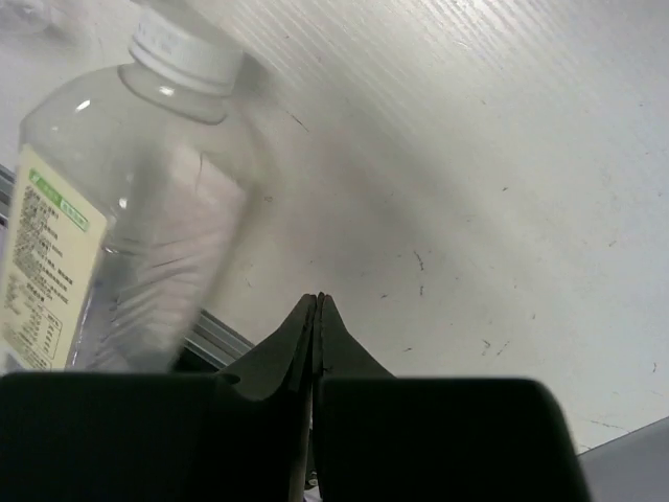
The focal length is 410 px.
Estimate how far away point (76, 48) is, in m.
0.220
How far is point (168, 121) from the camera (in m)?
0.175
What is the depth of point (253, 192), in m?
0.251
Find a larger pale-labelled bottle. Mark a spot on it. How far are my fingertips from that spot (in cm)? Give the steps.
Where the fingertips would meet: at (317, 302), depth ≈ 14.9 cm
Larger pale-labelled bottle: at (138, 177), depth ≈ 17.0 cm
Forward = object depth - fingertip depth = 17.0 - 14.9 = 2.1 cm
Right of the fingertips ≈ -7.6 cm
Down from the fingertips ≈ -5.0 cm
Total distance = sqrt(forward^2 + right^2 + down^2) = sqrt(2.1^2 + (-7.6)^2 + (-5.0)^2) = 9.3 cm
